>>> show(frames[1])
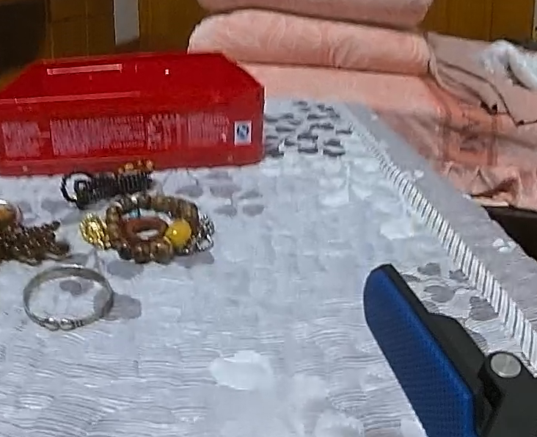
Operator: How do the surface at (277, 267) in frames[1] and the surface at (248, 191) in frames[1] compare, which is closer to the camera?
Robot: The surface at (277, 267) in frames[1].
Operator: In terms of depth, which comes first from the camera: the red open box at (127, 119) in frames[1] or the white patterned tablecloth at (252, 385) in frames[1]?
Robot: The white patterned tablecloth.
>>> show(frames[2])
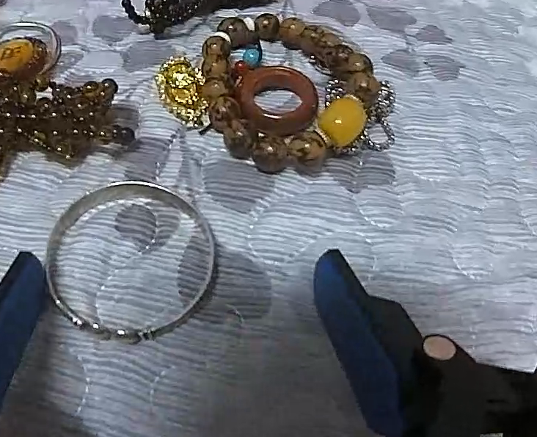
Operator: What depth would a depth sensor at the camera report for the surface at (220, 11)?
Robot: 19.3 cm.
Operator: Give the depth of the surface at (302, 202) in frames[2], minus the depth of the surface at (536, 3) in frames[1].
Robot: -266.4 cm.
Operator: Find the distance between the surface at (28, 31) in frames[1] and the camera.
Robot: 206.5 cm.
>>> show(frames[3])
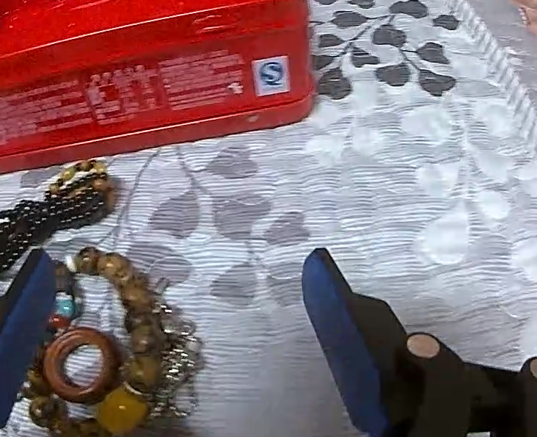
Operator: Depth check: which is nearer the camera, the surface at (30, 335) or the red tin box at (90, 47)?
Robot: The surface at (30, 335).
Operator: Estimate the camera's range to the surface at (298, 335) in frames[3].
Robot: 15.6 cm.
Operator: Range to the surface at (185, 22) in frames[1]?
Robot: 379.4 cm.
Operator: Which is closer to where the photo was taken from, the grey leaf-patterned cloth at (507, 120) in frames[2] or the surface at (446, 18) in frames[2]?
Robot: The grey leaf-patterned cloth at (507, 120) in frames[2].
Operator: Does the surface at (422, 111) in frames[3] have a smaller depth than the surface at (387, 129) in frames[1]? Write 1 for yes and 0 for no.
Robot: 1
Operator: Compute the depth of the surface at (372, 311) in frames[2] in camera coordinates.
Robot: 9.2 cm.
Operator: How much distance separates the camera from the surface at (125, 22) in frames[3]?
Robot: 30.1 cm.
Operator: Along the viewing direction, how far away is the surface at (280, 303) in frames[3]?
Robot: 16.4 cm.
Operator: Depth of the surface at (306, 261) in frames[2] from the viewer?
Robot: 12.9 cm.
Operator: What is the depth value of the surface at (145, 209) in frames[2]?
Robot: 13.4 cm.
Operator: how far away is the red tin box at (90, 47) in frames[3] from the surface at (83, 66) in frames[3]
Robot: 1.0 cm.
